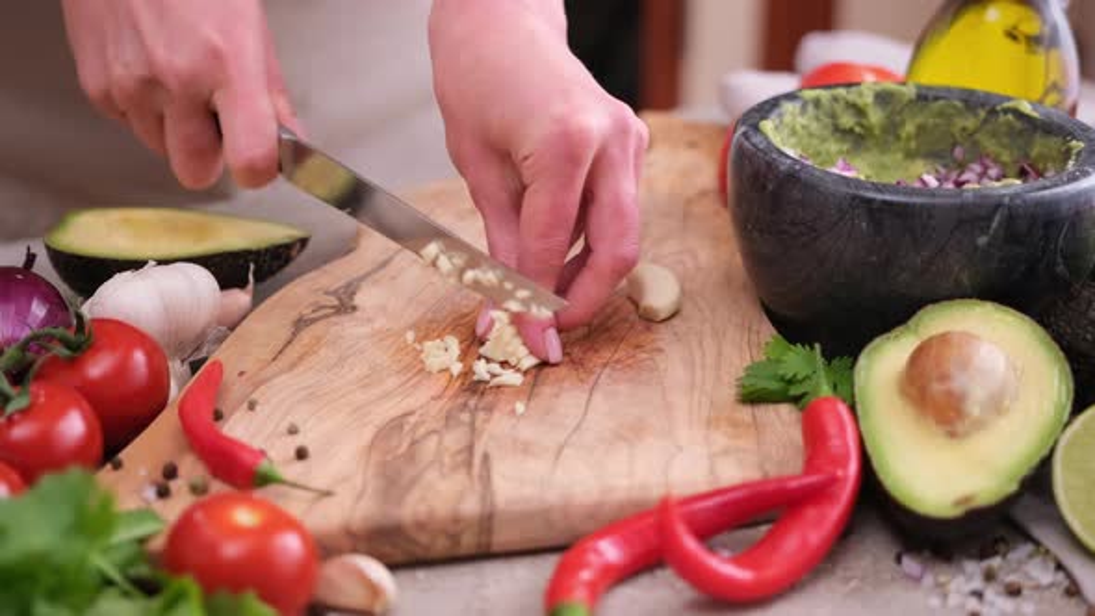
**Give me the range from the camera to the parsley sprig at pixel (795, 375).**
71.1 centimetres

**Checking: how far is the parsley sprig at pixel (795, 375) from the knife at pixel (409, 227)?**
16.7 centimetres

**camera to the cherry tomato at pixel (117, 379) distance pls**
69.2 centimetres

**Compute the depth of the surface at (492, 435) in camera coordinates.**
69.5 centimetres

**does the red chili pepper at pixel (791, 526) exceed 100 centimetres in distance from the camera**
No

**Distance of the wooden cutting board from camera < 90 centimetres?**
Yes

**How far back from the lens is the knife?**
74.3 centimetres

